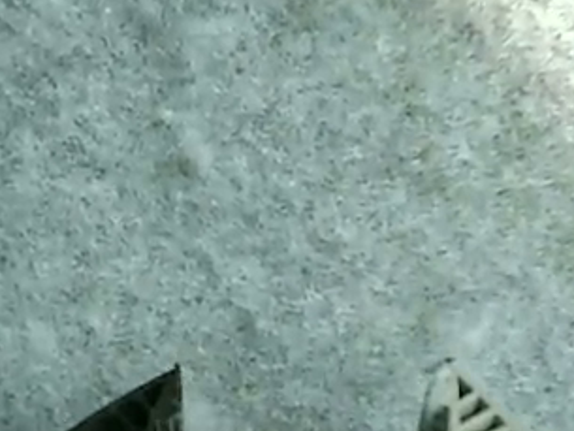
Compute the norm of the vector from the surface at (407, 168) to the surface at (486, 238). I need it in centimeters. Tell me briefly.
Somewhere around 1.9 cm.
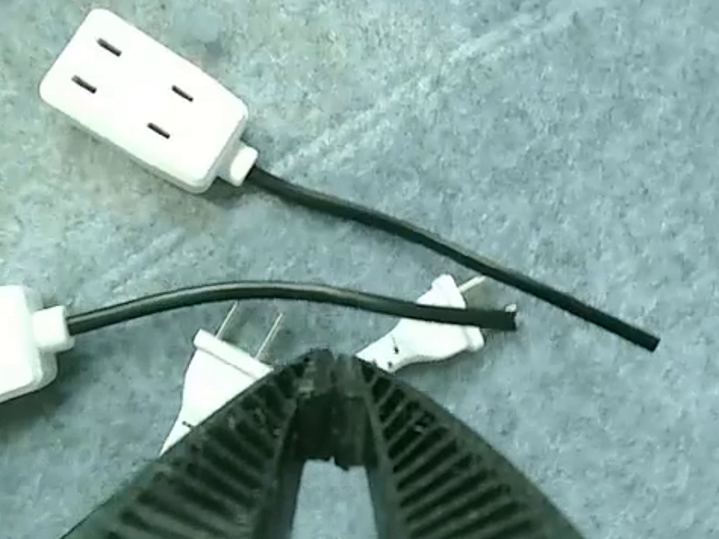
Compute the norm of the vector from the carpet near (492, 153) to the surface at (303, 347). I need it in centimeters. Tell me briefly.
Somewhere around 8.8 cm.
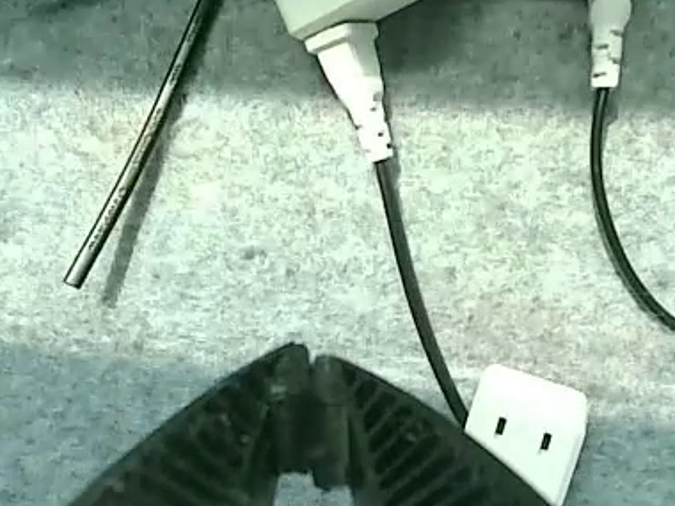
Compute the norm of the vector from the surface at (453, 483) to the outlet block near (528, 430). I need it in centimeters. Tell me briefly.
Somewhere around 14.1 cm.
